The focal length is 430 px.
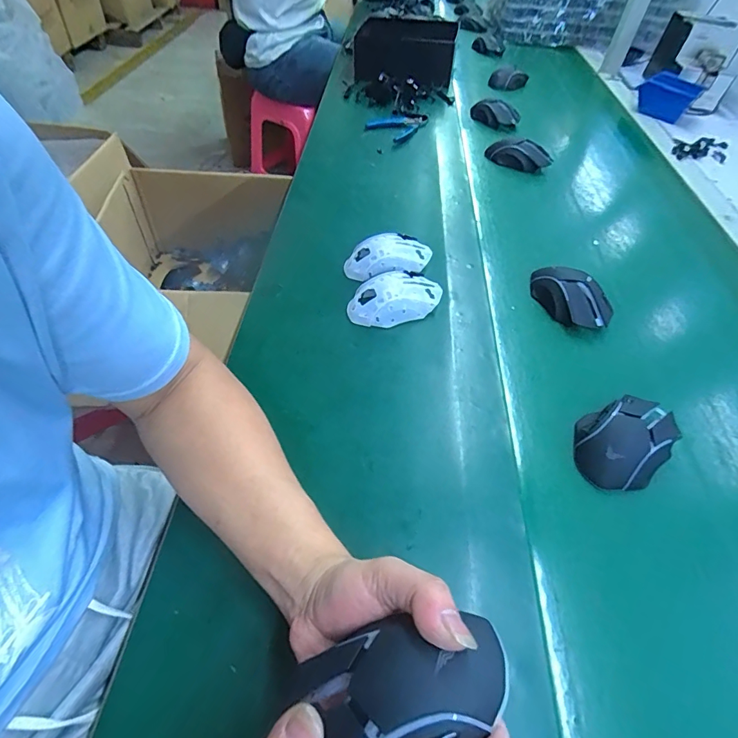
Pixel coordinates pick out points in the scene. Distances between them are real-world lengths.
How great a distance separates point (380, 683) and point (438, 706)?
0.093 ft

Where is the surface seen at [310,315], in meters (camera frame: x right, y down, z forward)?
(-0.071, -0.064, 0.517)

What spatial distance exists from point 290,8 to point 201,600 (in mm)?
1834

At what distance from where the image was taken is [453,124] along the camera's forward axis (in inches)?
34.35

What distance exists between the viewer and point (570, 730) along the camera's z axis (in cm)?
28.8

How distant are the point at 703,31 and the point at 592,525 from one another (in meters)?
1.293

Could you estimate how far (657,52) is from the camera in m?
1.158

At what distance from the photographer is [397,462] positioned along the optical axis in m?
0.400

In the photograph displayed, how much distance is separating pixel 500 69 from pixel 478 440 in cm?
106.8

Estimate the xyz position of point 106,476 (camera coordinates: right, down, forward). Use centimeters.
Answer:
(-26.5, 10.8, 43.0)

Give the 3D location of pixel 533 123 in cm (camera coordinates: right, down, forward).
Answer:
(45.9, -68.3, 118.9)

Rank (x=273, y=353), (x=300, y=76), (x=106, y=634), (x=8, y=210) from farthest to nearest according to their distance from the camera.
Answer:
(x=300, y=76)
(x=273, y=353)
(x=106, y=634)
(x=8, y=210)

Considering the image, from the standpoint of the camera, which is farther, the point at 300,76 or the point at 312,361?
the point at 300,76

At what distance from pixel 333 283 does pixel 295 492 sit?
1.016ft

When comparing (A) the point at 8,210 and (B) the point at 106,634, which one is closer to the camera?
(A) the point at 8,210

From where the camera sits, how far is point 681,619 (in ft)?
1.090

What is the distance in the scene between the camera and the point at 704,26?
101.4cm

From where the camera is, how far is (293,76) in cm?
142.1

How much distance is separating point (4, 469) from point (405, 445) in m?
0.298

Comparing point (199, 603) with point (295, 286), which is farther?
point (295, 286)

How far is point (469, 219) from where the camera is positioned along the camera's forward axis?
664 millimetres

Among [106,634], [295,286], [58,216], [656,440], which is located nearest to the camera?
[58,216]

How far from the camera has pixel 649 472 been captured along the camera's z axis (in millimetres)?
398
